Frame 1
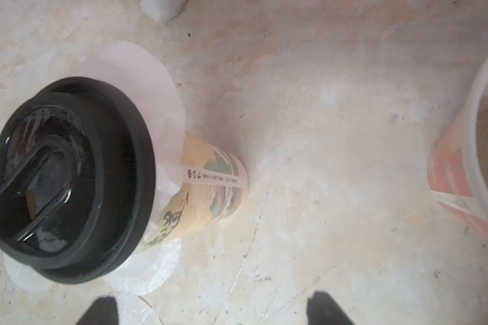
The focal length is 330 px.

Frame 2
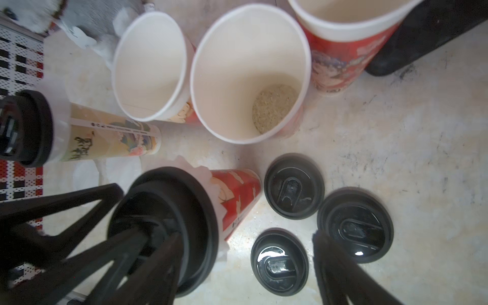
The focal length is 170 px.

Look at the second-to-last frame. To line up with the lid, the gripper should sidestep left.
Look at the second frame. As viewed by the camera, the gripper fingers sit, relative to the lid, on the left.
